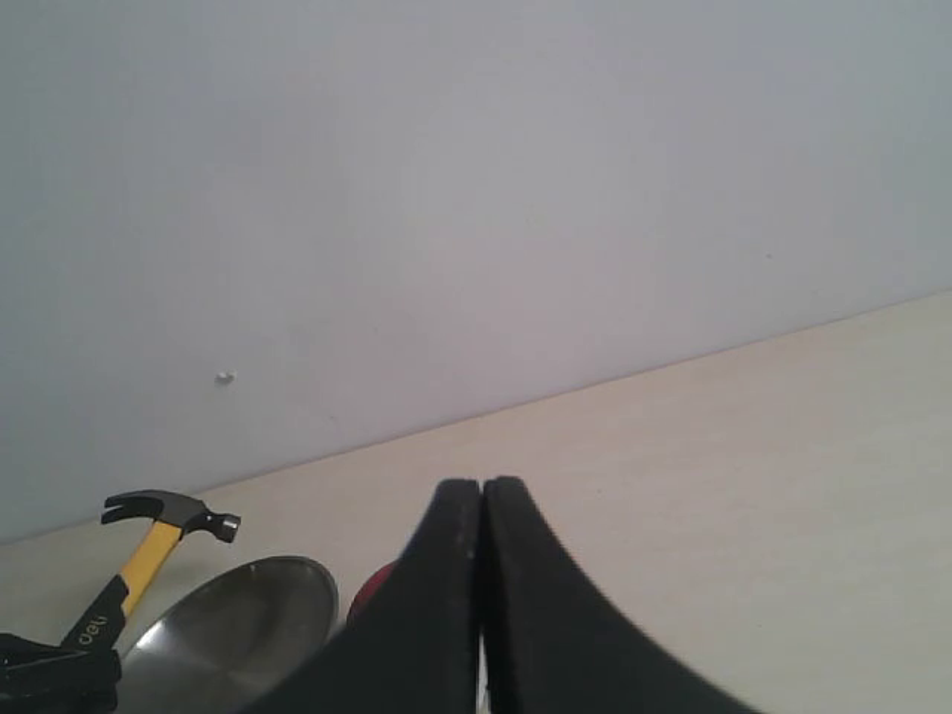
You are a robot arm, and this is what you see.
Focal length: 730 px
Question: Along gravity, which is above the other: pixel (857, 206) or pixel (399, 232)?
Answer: pixel (399, 232)

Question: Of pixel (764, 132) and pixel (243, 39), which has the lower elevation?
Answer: pixel (764, 132)

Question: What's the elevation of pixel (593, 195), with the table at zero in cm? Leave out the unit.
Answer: 18.6

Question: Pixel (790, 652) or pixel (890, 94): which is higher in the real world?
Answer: pixel (890, 94)

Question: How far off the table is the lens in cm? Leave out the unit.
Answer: 37.5

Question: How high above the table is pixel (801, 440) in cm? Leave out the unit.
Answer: 0.0

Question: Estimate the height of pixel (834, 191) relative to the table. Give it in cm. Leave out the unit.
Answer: 12.2

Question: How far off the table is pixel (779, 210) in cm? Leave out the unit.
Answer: 12.2

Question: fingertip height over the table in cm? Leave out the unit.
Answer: 29.8

